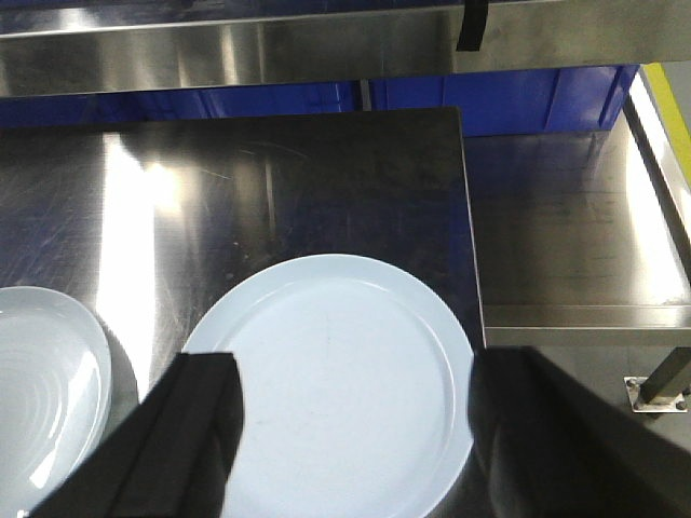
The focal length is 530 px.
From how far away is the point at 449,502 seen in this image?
29.0 centimetres

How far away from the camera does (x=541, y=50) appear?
1.376 feet

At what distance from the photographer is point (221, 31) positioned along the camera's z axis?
0.42 metres

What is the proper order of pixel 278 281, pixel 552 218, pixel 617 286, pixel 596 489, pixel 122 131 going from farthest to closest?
pixel 552 218 → pixel 617 286 → pixel 122 131 → pixel 278 281 → pixel 596 489

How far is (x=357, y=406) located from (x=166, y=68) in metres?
0.31

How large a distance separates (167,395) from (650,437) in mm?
76

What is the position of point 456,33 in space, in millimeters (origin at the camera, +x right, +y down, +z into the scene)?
(85, -156, 411)

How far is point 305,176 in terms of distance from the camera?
0.45m

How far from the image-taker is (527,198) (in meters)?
0.97

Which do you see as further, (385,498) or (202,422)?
(385,498)

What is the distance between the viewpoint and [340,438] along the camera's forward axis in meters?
0.31

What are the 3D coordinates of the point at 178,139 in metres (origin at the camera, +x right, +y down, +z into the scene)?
(-0.152, -0.092, 0.496)

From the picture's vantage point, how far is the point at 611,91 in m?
0.93

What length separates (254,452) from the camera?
0.31m

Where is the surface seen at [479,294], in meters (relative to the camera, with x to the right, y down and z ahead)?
(0.092, 0.037, 0.366)

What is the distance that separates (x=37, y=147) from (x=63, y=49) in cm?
12.1

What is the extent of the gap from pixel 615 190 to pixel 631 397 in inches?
16.72

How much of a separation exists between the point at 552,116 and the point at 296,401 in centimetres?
84.2

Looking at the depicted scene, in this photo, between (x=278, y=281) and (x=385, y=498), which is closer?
(x=385, y=498)

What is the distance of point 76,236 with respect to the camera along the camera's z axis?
0.44m

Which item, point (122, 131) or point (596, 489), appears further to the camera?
point (122, 131)

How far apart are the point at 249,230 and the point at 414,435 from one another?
200mm

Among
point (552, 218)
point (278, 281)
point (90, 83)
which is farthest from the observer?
point (552, 218)
